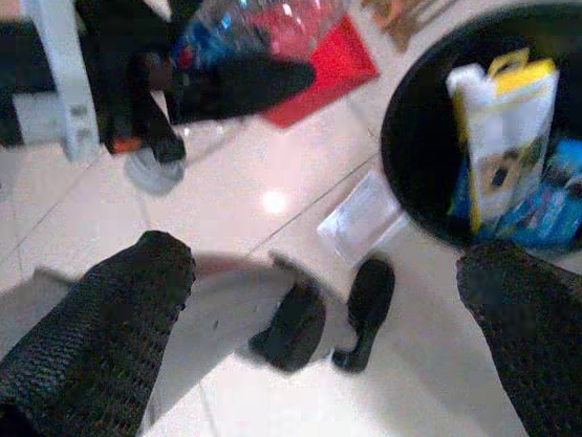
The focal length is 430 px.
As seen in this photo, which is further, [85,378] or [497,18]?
[497,18]

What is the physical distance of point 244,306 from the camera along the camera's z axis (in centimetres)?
31.8

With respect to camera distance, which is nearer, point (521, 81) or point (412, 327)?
point (521, 81)

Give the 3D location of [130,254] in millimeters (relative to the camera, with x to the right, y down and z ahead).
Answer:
(-33, 7, 87)

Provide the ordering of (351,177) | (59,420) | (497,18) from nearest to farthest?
(59,420) → (497,18) → (351,177)

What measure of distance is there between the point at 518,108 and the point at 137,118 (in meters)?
0.42

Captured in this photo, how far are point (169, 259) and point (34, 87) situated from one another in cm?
10.8

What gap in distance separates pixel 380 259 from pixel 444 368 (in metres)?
0.19

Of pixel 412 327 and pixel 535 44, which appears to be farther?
pixel 412 327

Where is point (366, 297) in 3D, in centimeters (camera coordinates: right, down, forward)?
(12.1, 12.7, 67.6)

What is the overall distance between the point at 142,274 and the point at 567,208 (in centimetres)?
53.4

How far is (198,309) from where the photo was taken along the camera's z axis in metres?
0.27

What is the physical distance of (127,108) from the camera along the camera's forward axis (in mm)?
183

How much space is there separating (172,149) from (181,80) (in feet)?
0.11

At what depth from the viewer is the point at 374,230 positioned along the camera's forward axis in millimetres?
695

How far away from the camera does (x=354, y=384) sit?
0.67 metres

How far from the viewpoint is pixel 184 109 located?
197 mm

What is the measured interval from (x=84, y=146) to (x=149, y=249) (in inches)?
4.26

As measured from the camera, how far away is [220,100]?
206mm

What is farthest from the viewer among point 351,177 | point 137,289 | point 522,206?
point 351,177

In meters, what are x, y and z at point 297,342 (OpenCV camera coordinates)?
(0.005, 0.108, 0.367)

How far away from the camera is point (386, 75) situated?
0.73 m

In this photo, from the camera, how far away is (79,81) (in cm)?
15.8
